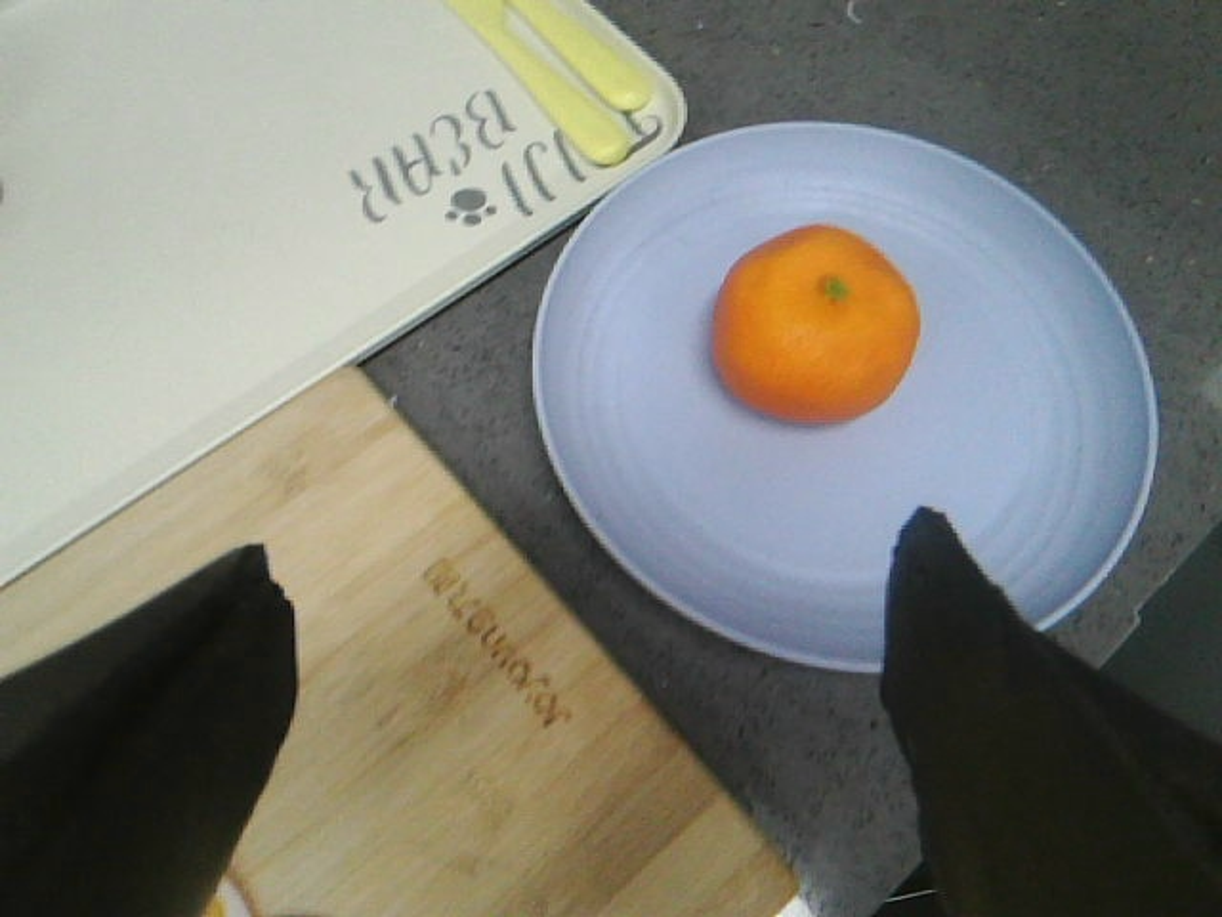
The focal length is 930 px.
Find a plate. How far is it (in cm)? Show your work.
Location: (757, 524)
Edges: (553, 463), (1129, 319)
Apparent span = √((1129 − 553)² + (463 − 319)²) = 594 px
Real span ≈ 21.7 cm
Depth = focal length × real span ÷ apparent span = 930 × 21.7 ÷ 594 = 34.0 cm
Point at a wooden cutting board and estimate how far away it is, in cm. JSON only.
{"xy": [472, 765], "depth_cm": 29.4}
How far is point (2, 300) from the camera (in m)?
0.373
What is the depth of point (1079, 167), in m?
0.410
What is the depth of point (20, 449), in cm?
34.7
